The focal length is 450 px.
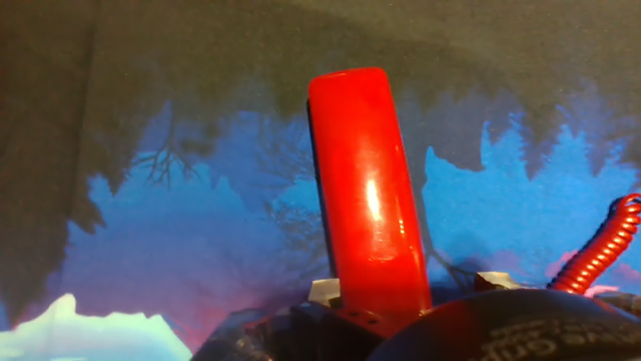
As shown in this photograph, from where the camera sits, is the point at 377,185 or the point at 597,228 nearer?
the point at 377,185

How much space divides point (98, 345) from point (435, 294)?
205mm

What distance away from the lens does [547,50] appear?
28.7 cm

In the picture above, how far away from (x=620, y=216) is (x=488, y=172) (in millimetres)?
79

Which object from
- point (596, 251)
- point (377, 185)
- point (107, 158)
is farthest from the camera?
point (107, 158)

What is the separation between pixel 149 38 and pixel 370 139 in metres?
0.161

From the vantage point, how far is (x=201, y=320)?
275 millimetres

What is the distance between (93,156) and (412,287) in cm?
21.0

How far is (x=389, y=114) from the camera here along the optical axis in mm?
253

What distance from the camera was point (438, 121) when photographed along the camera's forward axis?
0.933 feet

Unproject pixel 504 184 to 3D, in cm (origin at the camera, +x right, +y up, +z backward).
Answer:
(10.9, 0.0, -28.0)

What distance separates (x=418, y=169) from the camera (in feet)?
0.925

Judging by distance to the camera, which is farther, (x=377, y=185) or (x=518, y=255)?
(x=518, y=255)

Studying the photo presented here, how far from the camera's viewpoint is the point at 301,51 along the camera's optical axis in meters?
0.290

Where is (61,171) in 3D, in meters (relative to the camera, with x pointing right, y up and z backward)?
(-0.167, 0.007, -0.287)

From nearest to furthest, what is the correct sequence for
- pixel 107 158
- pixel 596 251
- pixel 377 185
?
pixel 377 185, pixel 596 251, pixel 107 158

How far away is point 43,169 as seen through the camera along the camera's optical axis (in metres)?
0.287

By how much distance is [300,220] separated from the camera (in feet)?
0.920

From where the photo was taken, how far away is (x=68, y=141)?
11.37 inches

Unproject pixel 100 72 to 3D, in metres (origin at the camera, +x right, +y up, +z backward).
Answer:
(-0.146, 0.071, -0.293)

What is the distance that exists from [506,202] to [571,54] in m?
0.103

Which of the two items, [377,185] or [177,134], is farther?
[177,134]

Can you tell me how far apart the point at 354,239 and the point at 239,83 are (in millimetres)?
127
